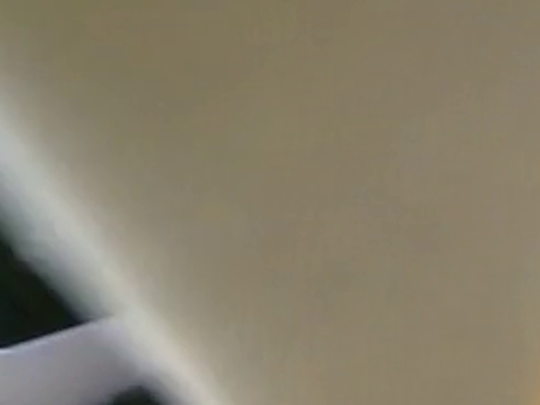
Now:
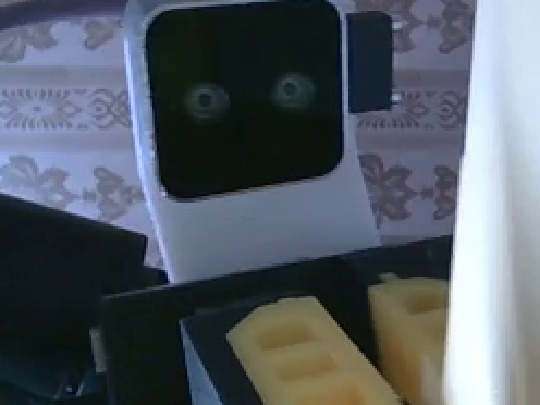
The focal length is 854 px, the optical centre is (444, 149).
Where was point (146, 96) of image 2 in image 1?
moved
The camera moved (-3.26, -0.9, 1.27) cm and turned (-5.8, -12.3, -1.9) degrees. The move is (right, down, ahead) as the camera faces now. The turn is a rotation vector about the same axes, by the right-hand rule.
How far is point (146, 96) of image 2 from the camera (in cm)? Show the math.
In image 1: it moved, so can't triangulate
Estimated depth ≈ 17.3 cm
